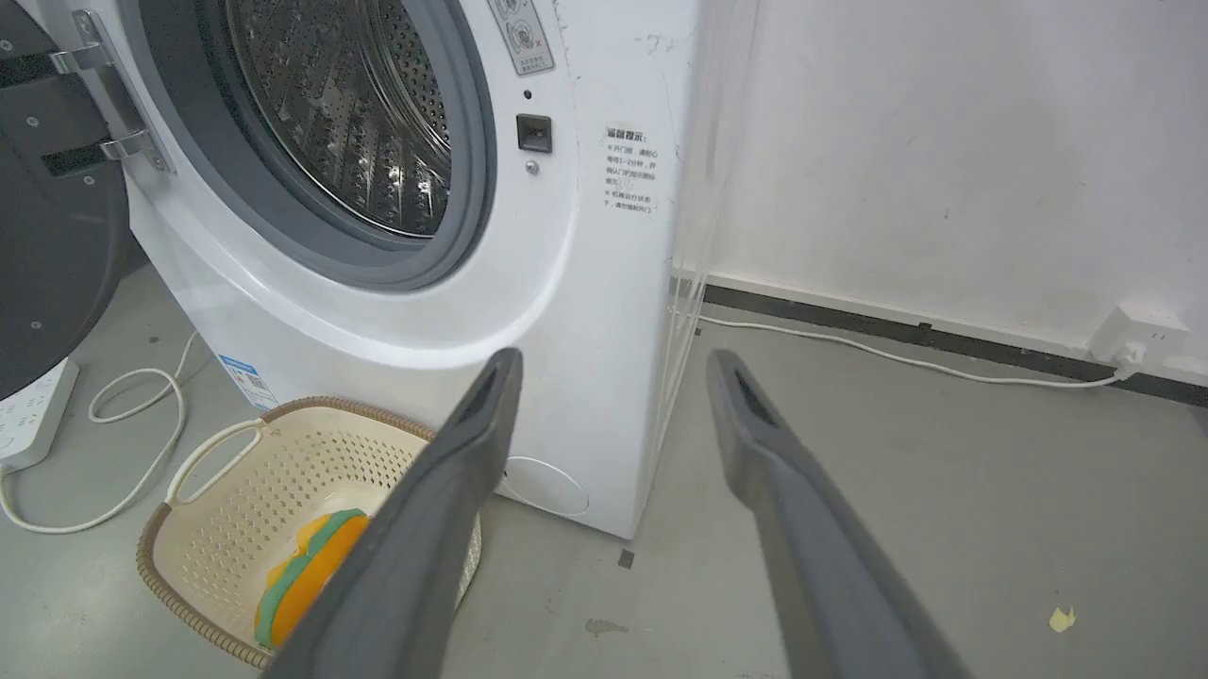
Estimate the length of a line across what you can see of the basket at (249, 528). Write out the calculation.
Actual span ~ 25.5 cm
Opposite edges: (183, 620), (343, 400)
Span in the image = sqrt((343 - 183)**2 + (620 - 400)**2) = 272 px
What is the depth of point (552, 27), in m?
0.252
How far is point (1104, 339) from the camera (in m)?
0.717
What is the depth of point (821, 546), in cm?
7.3
